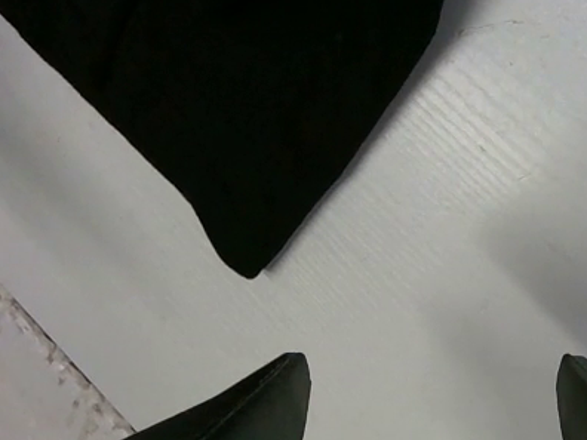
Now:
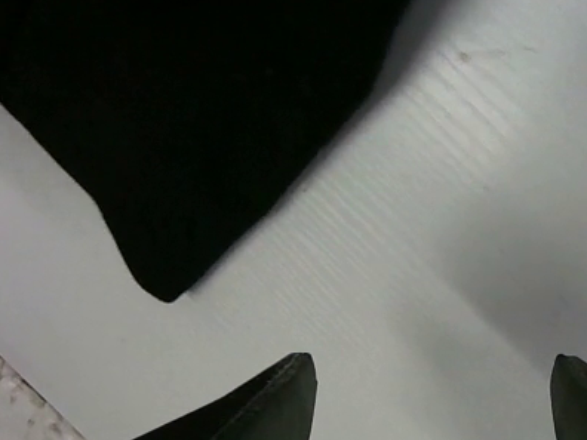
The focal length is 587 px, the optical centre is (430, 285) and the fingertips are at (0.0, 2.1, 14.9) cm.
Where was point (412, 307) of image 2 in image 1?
[451, 292]
